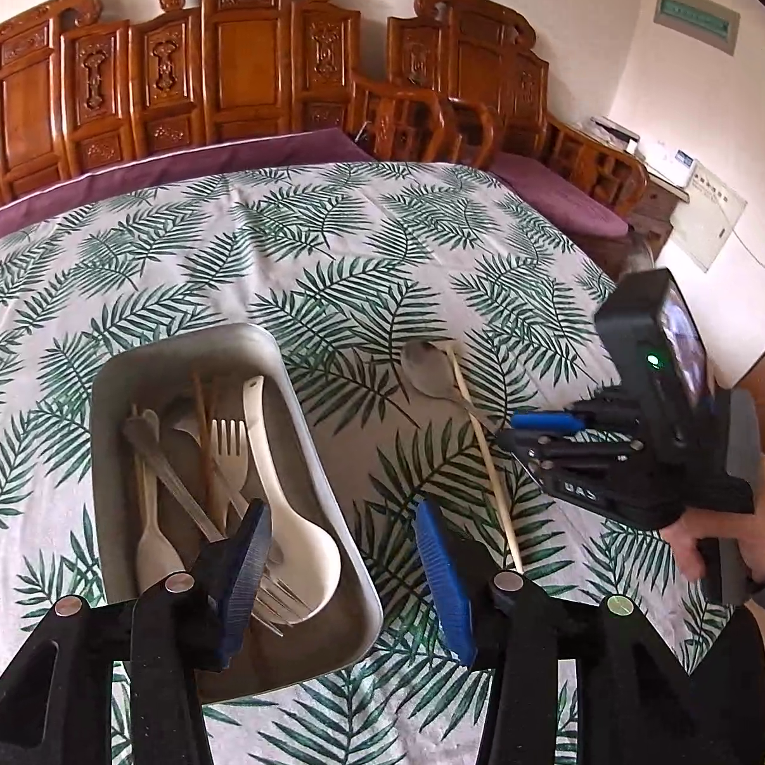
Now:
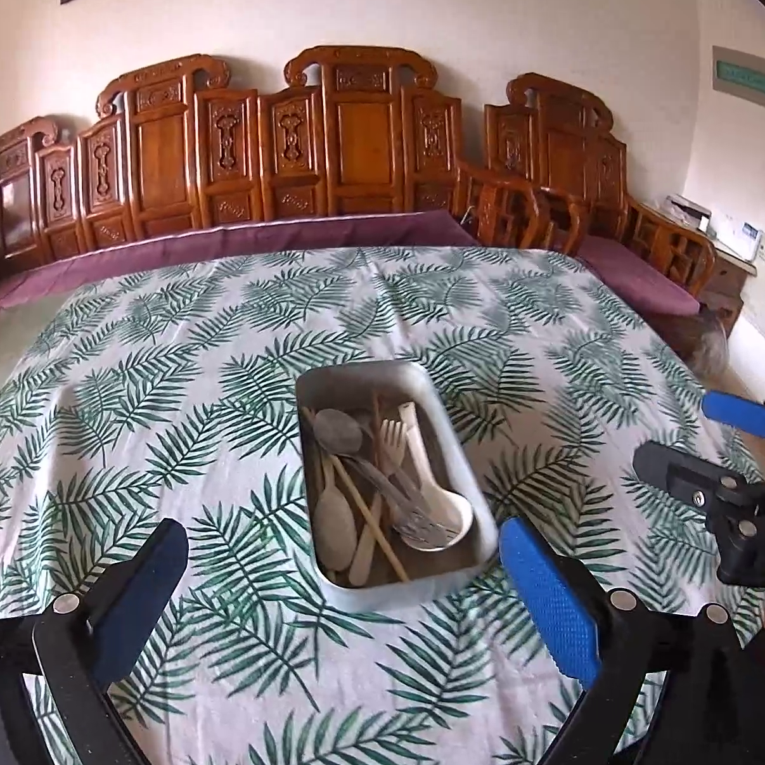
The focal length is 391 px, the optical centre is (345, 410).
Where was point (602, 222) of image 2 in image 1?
[517, 140]
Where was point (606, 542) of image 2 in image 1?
[549, 554]
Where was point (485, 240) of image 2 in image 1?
[381, 156]
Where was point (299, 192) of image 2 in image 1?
[173, 123]
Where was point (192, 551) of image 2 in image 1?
[22, 621]
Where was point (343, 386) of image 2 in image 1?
[159, 372]
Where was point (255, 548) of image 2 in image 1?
hidden
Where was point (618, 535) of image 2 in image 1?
[564, 541]
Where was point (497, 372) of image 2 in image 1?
[388, 317]
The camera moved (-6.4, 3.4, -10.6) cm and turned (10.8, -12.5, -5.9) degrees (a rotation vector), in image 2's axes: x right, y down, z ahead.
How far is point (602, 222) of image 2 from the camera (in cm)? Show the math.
Match in image 1: (517, 140)
Lens distortion: too large to triangulate
Depth by eye ≈ 124.1 cm
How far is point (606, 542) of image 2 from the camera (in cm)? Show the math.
Match in image 1: (549, 554)
Lens distortion: too large to triangulate
Depth by eye ≈ 27.6 cm
